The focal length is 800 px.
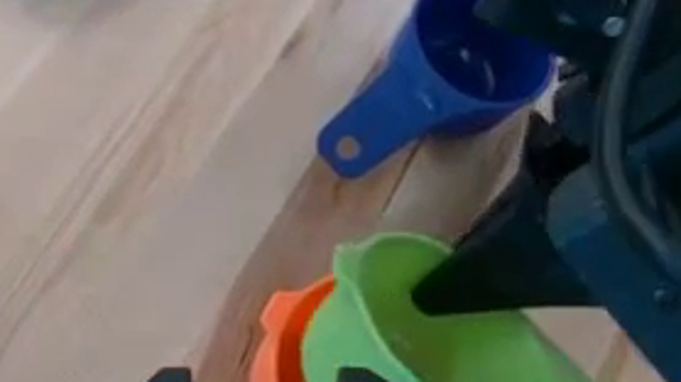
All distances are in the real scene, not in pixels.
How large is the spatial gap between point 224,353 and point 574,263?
189 mm

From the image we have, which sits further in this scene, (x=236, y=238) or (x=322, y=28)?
(x=322, y=28)

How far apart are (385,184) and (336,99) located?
52 mm

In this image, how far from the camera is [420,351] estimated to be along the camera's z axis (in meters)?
0.310

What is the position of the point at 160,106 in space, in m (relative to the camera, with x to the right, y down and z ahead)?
(-0.088, -0.041, 0.384)

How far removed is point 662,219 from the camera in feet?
0.674

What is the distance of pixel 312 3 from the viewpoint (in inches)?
17.47

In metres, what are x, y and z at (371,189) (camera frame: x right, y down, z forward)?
(0.014, 0.000, 0.409)

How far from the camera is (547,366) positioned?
0.298 m

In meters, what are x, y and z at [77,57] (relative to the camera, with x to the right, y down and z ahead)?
(-0.128, -0.065, 0.378)

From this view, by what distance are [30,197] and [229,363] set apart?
0.116 metres

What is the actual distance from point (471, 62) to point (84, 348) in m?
0.257

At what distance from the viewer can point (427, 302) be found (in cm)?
30.3

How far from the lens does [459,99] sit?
1.278 feet

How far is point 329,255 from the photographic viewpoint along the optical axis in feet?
1.263

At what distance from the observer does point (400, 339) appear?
0.309m

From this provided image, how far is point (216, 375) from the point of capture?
0.340 meters

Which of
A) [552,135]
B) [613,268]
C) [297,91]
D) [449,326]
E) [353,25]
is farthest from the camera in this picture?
[353,25]

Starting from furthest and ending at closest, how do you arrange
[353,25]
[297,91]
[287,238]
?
[353,25]
[297,91]
[287,238]

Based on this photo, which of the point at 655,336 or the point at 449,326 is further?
the point at 449,326

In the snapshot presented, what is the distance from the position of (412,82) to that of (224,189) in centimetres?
10.1

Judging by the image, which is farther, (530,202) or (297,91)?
(297,91)

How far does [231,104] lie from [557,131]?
0.170 m
